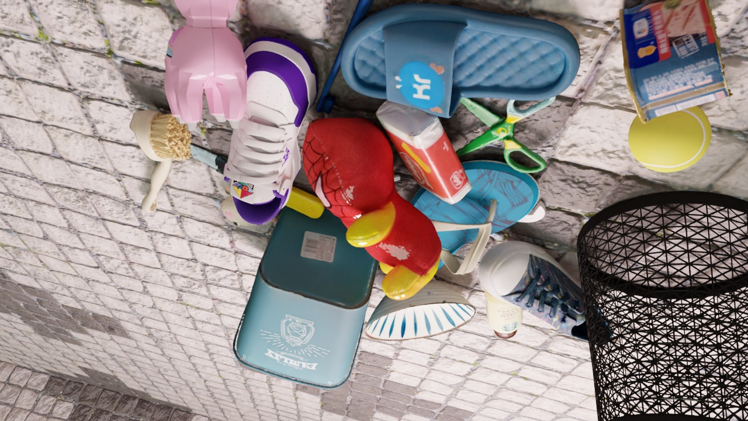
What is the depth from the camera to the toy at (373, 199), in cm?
59.9
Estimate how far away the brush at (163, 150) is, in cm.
75.0
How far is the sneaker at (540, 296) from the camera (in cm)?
71.5
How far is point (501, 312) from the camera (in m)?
0.797
